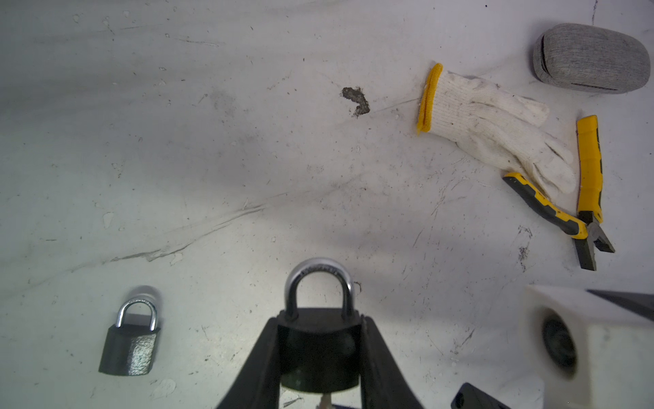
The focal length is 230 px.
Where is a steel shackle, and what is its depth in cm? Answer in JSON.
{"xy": [137, 300], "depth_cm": 17.0}
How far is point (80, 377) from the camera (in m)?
0.17
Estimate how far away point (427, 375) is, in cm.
23.2
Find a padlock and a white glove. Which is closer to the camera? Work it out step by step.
Padlock: at (128, 352), depth ≈ 16.4 cm
White glove: at (491, 121), depth ≈ 24.1 cm
Depths: 16.4 < 24.1
Closer: padlock
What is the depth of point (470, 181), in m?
0.25
